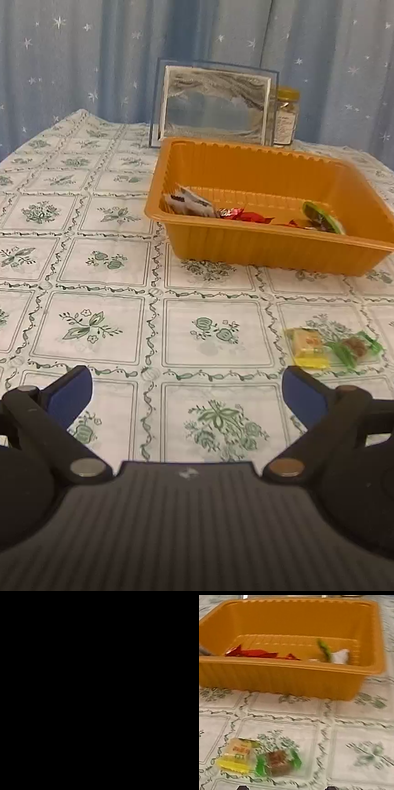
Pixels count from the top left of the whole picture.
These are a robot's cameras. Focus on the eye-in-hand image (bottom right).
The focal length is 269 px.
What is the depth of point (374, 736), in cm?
26.4
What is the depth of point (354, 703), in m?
0.306
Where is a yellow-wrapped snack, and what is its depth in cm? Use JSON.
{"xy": [238, 754], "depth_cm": 24.7}
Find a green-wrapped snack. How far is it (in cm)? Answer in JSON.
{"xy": [280, 762], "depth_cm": 23.4}
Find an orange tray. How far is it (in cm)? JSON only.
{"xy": [280, 680], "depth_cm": 30.3}
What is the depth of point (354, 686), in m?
0.284
